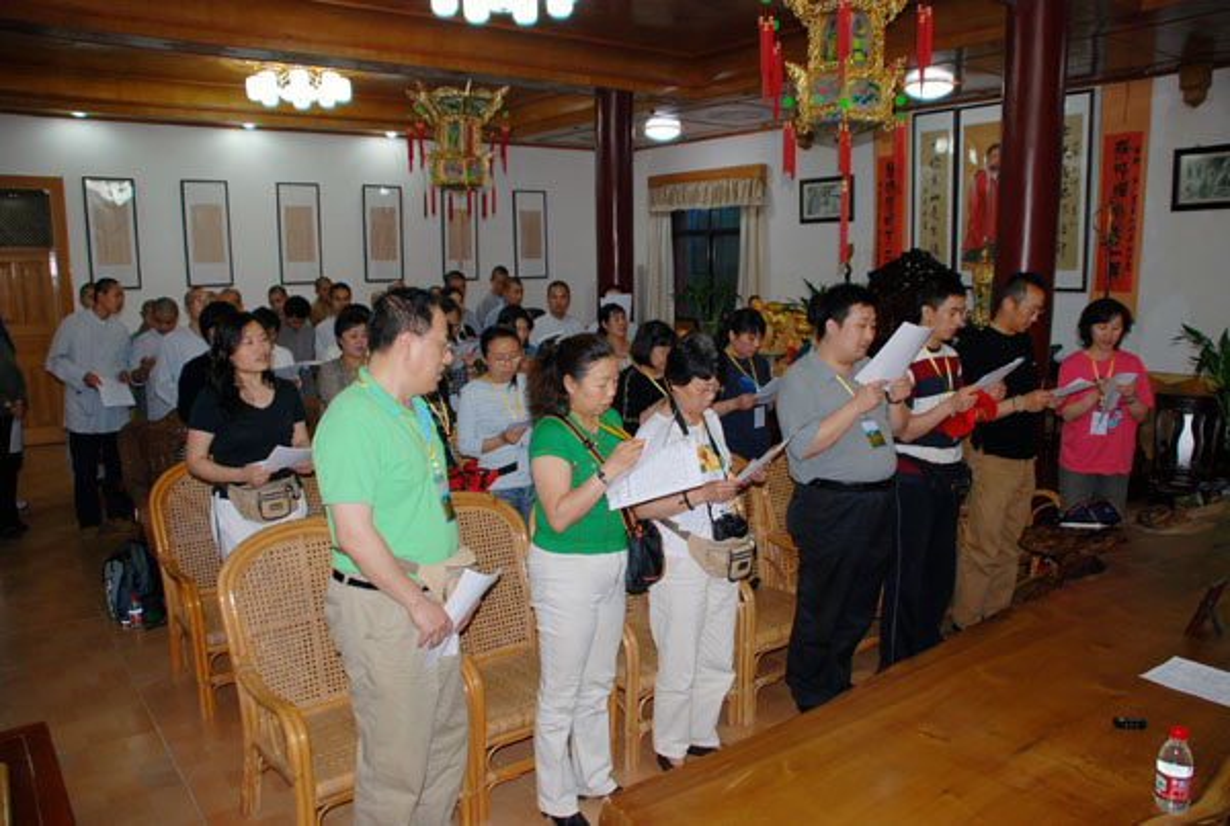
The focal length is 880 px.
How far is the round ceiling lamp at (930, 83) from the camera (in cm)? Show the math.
Edge pixels: (904, 82), (957, 82)
True size: about 39.1 cm
Size in the image = 957 - 904 = 53 px
Depth = focal length * true size / size in the image = 880 * 39.1 / 53 = 649.2 cm
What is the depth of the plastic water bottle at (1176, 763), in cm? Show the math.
Edge pixels: (1175, 725), (1173, 812)
True size: about 14.5 cm
Size in the image = sqrt((1175 - 1173)^2 + (812 - 725)^2) = 87 px
Depth = focal length * true size / size in the image = 880 * 14.5 / 87 = 146.7 cm
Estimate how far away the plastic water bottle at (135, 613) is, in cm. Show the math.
Edge pixels: (136, 594), (133, 628)
True size: about 16.3 cm
Size in the image = sqrt((136 - 133)^2 + (628 - 594)^2) = 34 px
Depth = focal length * true size / size in the image = 880 * 16.3 / 34 = 421.9 cm
